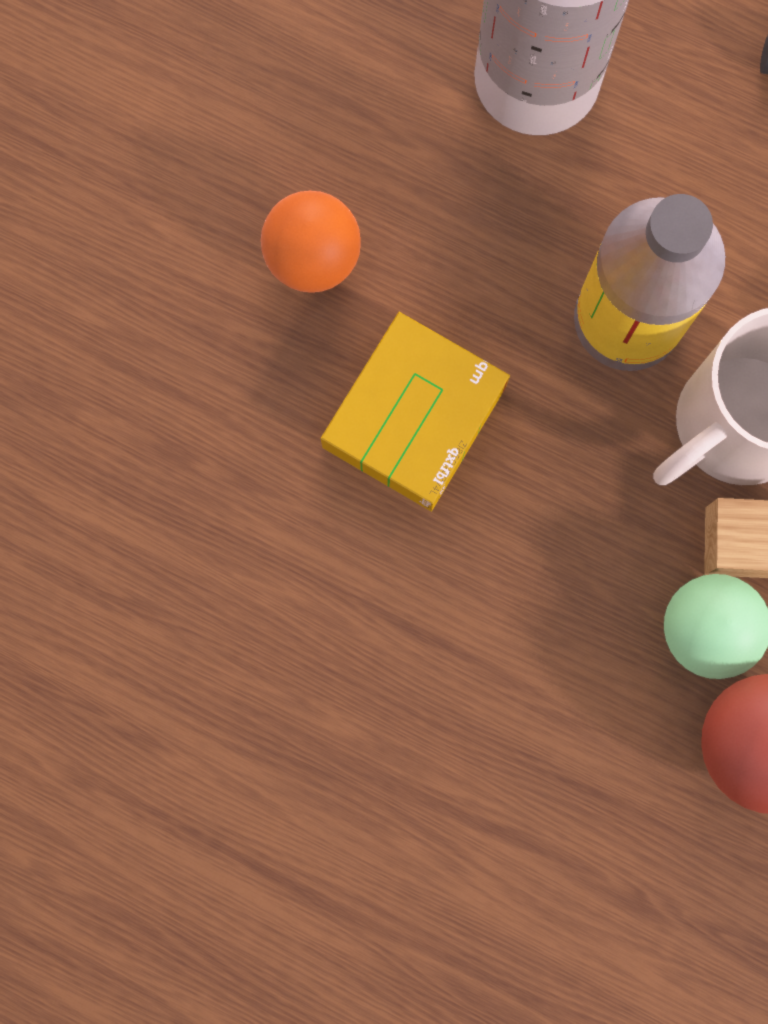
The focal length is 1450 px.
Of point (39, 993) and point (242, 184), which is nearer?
point (39, 993)

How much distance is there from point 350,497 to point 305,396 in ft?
0.213

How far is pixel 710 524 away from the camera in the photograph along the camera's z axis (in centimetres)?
80.9

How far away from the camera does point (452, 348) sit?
0.812 meters

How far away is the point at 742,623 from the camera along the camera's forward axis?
2.487ft

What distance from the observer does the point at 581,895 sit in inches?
31.09

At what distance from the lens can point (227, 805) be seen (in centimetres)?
79.8

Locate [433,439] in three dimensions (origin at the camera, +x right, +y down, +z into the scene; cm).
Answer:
(2.8, -4.0, 80.3)

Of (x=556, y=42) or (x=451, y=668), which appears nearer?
(x=556, y=42)

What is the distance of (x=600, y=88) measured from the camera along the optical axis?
0.867m

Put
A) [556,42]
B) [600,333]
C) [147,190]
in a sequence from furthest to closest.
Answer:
[147,190] → [600,333] → [556,42]

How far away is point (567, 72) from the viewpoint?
30.87 inches

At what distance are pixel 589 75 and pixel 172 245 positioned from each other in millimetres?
258

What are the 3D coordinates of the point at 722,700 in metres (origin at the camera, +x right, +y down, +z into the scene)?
(0.178, 0.099, 0.761)

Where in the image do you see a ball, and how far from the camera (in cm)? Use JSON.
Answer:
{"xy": [717, 626], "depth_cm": 75.8}

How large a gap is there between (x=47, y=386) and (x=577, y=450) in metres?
0.308

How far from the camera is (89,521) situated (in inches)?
32.43

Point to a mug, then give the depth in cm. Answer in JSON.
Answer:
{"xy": [712, 417], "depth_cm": 75.7}

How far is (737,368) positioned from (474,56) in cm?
24.6
